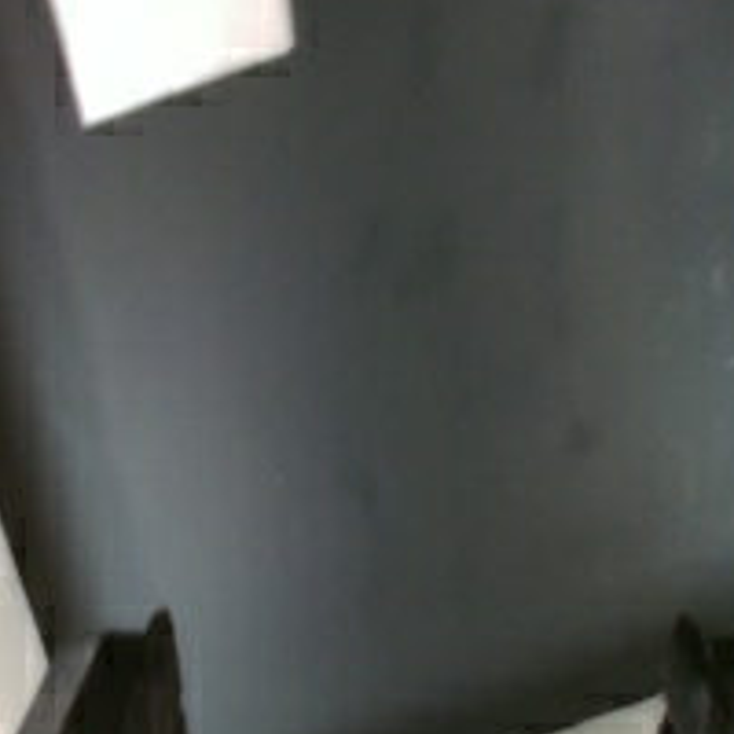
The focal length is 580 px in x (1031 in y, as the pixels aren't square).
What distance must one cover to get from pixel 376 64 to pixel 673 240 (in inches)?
3.24

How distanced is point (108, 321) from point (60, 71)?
0.034 metres

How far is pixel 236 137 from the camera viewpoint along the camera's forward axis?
0.135 metres

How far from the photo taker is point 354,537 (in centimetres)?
16.5

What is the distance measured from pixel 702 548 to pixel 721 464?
0.056ft

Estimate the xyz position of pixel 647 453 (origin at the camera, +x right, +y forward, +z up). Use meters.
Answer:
(0.081, 0.166, -0.014)

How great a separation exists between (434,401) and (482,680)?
59mm

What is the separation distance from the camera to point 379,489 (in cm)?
16.2

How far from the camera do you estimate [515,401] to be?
0.519ft

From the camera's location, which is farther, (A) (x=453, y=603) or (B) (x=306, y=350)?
(A) (x=453, y=603)

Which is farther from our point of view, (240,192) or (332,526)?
(332,526)

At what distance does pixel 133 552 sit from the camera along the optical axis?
16.0 centimetres

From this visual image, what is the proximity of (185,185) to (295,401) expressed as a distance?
4.1 centimetres

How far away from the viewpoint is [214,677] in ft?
0.568

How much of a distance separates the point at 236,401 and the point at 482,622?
0.273ft

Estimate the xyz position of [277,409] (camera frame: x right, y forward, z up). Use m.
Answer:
(-0.024, 0.153, -0.006)

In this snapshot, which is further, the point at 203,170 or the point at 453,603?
the point at 453,603

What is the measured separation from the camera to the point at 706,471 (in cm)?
16.9

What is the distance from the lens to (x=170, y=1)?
9.5 cm

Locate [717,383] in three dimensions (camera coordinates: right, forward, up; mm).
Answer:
(99, 161, -3)

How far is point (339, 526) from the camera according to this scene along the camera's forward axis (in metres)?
0.164
